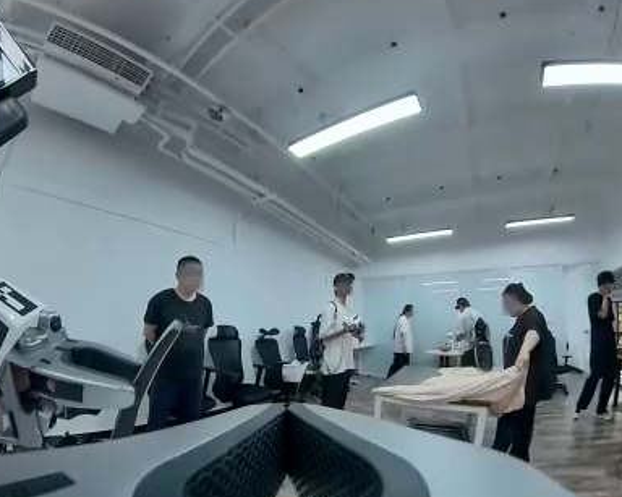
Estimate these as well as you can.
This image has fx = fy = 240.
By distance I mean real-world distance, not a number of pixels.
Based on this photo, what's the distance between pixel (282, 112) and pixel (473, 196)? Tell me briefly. Just about 3.67 m.
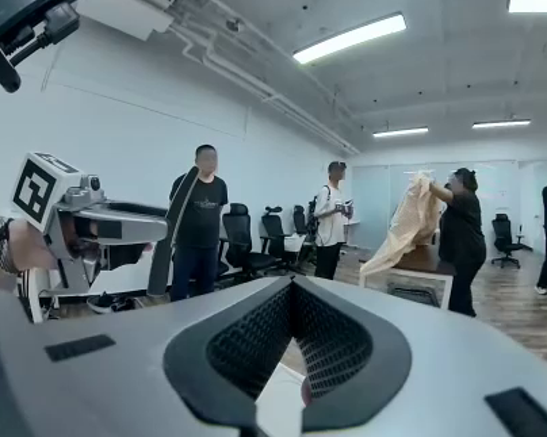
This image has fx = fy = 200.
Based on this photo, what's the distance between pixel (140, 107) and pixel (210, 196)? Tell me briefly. Just about 1.49 m.
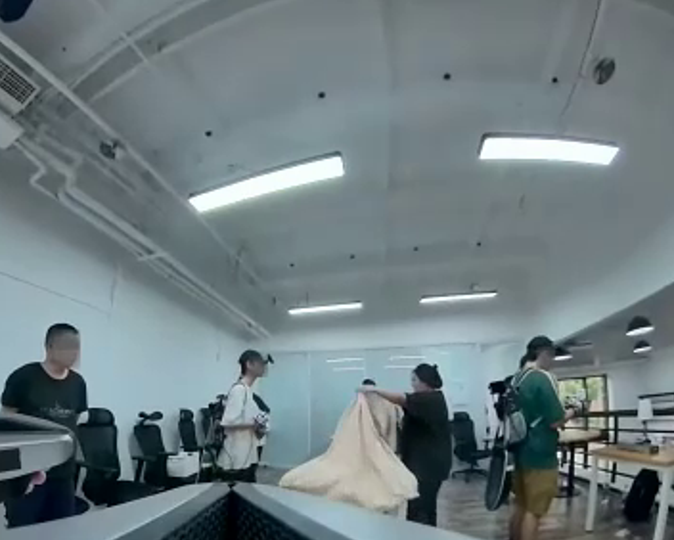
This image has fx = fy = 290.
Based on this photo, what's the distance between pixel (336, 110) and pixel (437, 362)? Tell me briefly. Just about 4.52 m.
